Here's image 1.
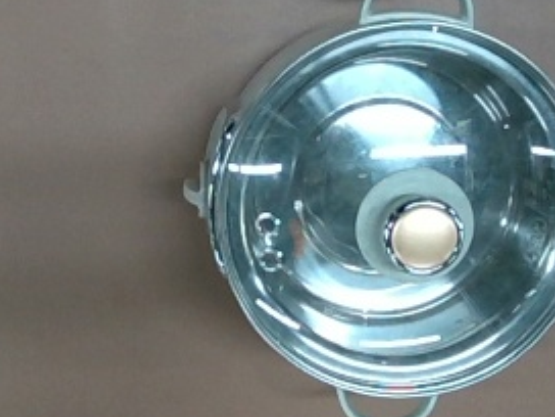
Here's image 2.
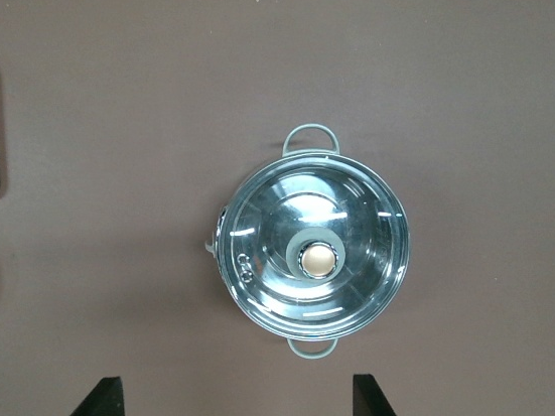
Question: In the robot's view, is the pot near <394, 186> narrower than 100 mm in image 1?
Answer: no

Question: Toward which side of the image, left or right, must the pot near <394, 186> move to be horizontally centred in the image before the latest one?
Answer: left

